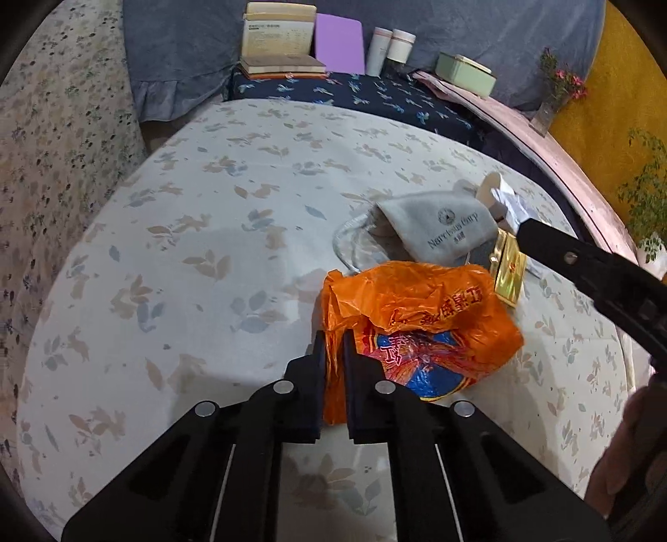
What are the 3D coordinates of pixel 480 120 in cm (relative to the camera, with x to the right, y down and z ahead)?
(44.1, -45.2, 58.5)

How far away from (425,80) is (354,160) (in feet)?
2.519

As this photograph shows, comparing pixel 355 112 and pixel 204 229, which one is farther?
pixel 355 112

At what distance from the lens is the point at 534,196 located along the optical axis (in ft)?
1.090

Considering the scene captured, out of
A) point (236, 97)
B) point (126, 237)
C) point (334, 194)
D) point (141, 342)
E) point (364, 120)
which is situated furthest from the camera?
point (236, 97)

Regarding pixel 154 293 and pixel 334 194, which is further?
pixel 334 194

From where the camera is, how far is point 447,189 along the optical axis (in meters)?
0.261

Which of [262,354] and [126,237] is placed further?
[126,237]

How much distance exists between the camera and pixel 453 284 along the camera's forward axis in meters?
0.138

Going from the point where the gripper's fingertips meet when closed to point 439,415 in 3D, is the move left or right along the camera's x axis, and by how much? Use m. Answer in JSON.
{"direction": "right", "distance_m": 0.034}

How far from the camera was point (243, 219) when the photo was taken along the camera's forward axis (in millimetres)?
181

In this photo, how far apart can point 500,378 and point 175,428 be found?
189mm

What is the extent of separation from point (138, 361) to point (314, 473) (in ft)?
0.376

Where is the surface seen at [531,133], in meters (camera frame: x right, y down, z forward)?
(0.711, -0.495, 0.619)

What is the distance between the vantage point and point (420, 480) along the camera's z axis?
0.041 metres

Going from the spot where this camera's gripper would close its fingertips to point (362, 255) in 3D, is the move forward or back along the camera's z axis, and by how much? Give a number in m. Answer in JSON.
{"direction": "forward", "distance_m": 0.049}

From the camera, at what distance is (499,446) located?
0.046 metres

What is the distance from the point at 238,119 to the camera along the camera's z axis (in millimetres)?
289

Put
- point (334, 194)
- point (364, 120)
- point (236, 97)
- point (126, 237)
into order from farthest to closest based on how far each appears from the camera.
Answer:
point (236, 97), point (364, 120), point (334, 194), point (126, 237)

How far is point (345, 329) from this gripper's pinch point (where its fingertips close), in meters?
0.014

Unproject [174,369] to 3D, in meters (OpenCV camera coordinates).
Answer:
(-0.087, 0.054, 0.113)

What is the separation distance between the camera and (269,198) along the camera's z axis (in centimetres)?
20.0

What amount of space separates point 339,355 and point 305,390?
1.31 inches

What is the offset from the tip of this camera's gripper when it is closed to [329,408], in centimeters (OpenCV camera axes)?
(-0.2, 3.0, -2.3)

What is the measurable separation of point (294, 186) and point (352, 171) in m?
0.065

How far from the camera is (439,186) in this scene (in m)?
0.261

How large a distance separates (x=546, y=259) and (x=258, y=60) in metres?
0.718
